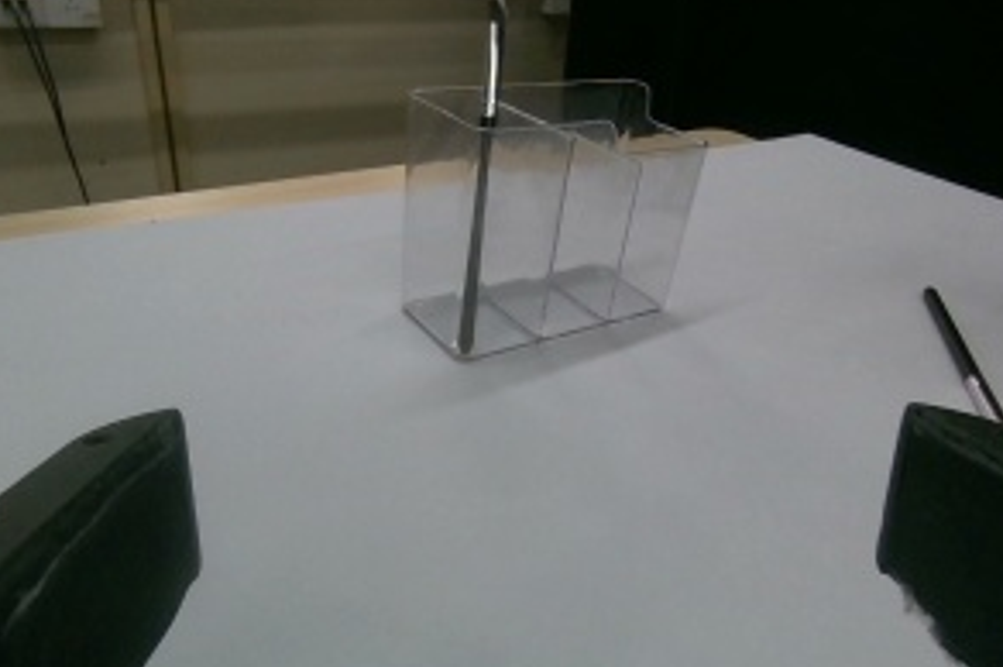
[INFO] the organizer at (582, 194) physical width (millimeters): 133
